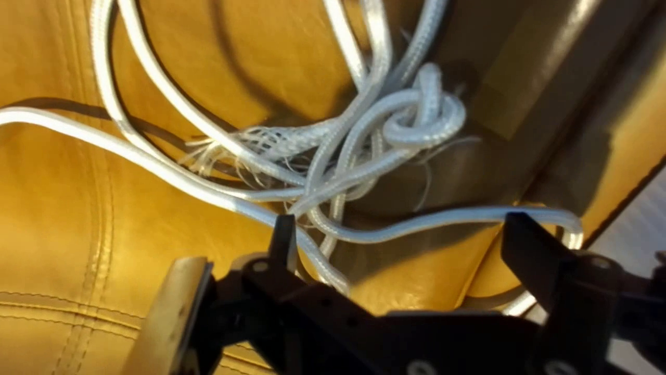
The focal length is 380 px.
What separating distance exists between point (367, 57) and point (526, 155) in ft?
0.255

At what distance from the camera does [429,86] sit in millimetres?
134

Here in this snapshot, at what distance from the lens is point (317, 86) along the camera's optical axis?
6.24 inches

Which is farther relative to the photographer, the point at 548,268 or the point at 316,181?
the point at 316,181

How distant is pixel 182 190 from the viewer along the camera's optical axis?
0.182 meters

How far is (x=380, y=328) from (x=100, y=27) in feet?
0.509

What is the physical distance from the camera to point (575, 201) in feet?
0.539

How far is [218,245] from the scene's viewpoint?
20.5 centimetres

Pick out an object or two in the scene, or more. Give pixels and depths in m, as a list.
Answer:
- knot [426, 133]: 0.132 m
- tan chair seat [47, 208]: 0.198 m

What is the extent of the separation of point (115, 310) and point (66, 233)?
0.173ft

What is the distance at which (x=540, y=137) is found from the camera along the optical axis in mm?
155

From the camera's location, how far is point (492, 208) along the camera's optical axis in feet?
0.549

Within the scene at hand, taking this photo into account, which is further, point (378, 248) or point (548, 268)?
point (378, 248)

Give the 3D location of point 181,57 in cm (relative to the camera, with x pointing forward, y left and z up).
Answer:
(15.6, 6.2, 5.3)

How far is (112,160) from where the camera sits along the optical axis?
0.185 meters

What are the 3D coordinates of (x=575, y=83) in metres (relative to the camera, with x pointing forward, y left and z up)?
(0.142, -0.090, 0.039)

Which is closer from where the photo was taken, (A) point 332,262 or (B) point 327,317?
(B) point 327,317

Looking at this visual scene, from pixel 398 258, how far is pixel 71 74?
171 millimetres
